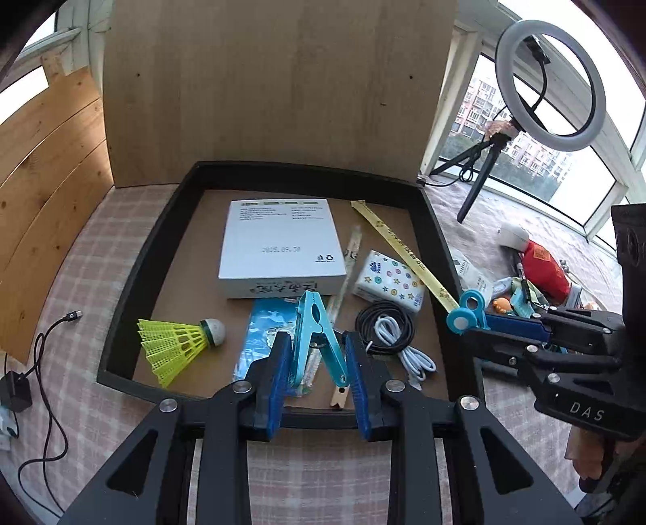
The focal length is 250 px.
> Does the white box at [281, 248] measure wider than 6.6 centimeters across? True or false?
true
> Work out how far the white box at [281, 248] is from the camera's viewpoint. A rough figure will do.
about 0.24 meters
